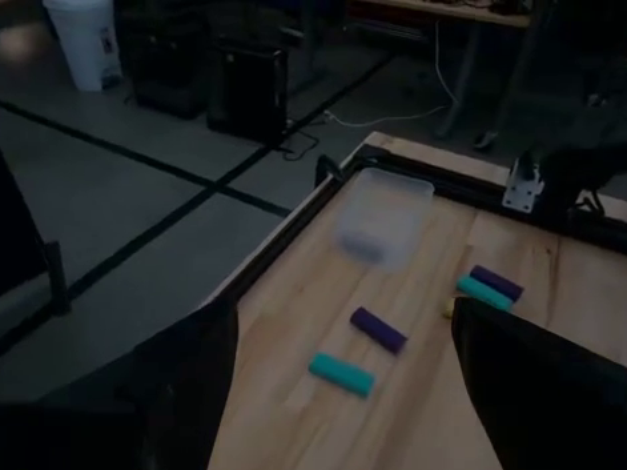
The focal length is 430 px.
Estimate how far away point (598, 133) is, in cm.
265.3
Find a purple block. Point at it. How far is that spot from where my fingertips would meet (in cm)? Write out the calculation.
Where the fingertips would meet: pixel (347, 318), depth ≈ 11.0 cm
Purple block: pixel (372, 325), depth ≈ 56.2 cm
Forward = object depth - fingertip depth = 56.2 - 11.0 = 45.2 cm
Right of the fingertips ≈ 7.4 cm
Down from the fingertips ≈ 8.8 cm
Straight-line distance = √(forward² + right² + down²) = √(45.2² + 7.4² + 8.8²) = 46.6 cm
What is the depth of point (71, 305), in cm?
162.7
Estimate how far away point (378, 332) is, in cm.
55.4
